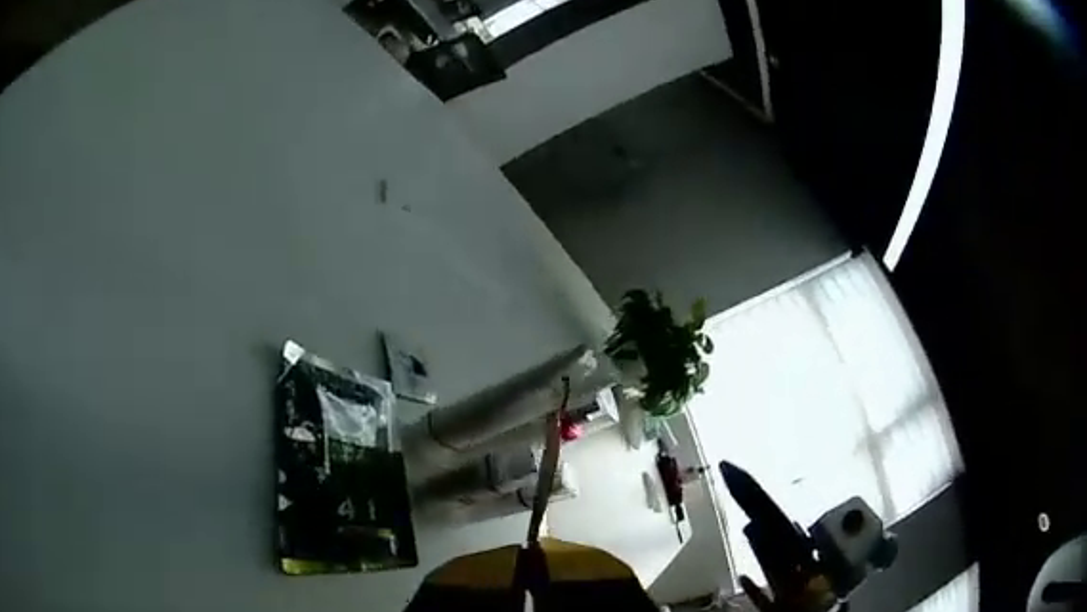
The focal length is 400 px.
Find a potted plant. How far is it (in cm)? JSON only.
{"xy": [656, 349], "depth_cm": 107.0}
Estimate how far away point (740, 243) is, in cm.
245.2
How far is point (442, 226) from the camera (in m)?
0.592
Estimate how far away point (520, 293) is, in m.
0.786
